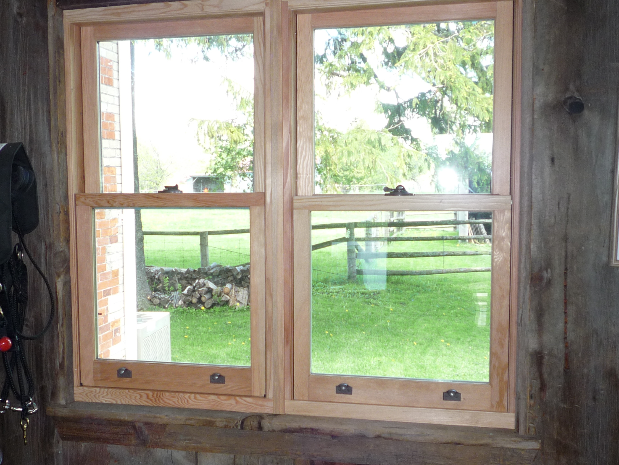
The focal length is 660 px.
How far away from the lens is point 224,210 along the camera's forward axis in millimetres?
2268

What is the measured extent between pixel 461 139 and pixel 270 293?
2.60 feet

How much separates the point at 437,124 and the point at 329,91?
1.22ft

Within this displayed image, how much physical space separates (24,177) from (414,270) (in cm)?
130

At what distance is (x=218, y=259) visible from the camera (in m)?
2.29

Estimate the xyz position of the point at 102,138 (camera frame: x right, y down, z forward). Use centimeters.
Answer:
(-76, -34, 236)

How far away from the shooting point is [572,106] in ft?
6.67

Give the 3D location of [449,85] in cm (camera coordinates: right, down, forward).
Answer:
(44, -46, 215)

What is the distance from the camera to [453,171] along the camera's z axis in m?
2.15

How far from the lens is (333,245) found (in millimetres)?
2227

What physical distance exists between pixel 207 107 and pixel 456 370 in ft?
3.98

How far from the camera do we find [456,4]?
2.14m

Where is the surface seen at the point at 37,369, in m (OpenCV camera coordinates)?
(-0.98, 0.50, 2.30)

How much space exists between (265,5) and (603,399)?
1640 millimetres

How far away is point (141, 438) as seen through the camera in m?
2.28

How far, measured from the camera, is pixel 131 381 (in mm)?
2352

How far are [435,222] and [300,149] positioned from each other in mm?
506

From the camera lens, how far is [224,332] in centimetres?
231
